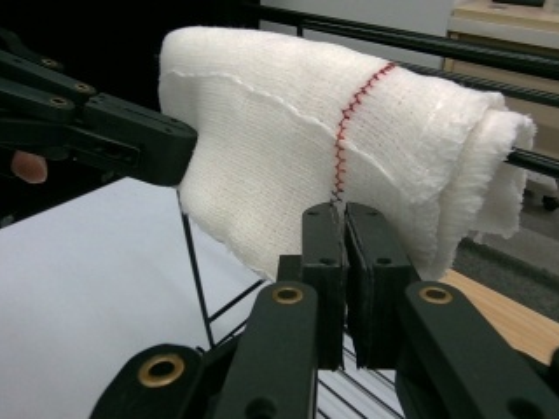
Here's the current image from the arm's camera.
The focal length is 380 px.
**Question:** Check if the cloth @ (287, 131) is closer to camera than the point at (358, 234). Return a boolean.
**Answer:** false

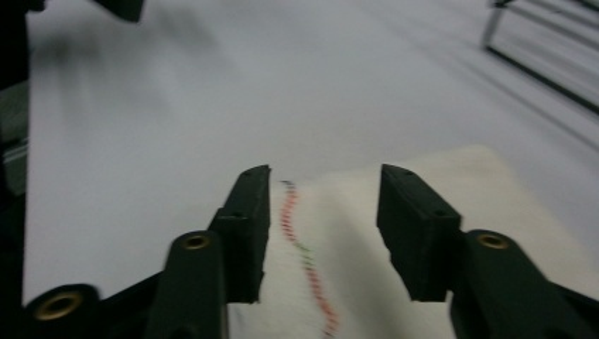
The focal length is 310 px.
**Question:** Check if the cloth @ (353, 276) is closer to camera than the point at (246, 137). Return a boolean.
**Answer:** true

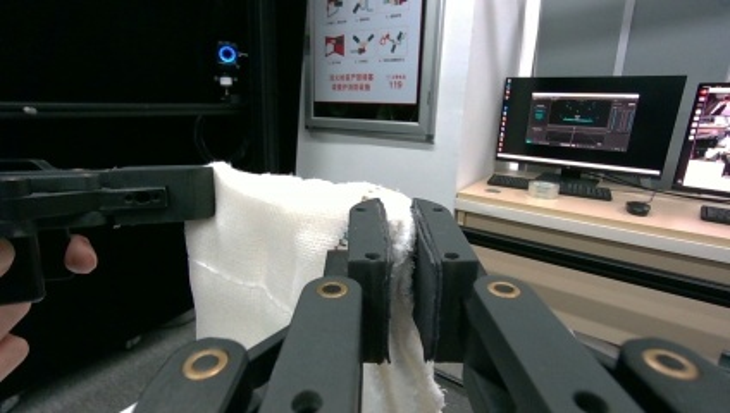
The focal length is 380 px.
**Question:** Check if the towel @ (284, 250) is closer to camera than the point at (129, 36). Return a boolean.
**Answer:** true

